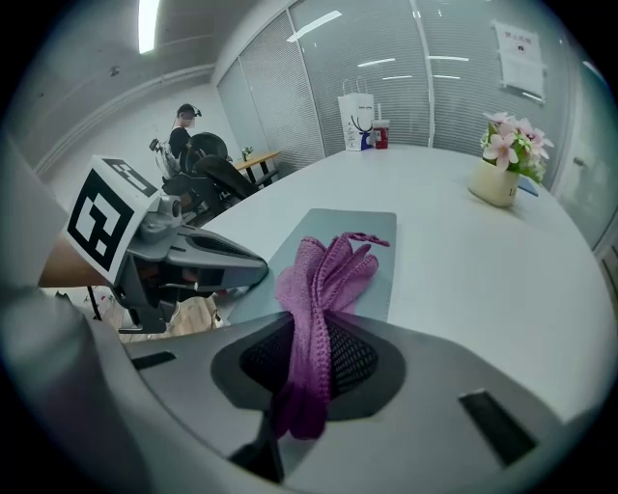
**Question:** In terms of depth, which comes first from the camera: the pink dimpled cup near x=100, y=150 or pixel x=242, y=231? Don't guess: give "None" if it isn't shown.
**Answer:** None

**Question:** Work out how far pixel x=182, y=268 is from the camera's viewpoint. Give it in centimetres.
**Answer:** Close to 9.7cm.

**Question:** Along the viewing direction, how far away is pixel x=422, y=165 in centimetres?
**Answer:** Pixel x=422, y=165 sits about 36.9cm away.

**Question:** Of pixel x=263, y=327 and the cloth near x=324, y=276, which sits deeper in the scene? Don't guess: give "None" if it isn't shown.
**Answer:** My answer is the cloth near x=324, y=276.

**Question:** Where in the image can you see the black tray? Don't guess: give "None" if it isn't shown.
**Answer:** None

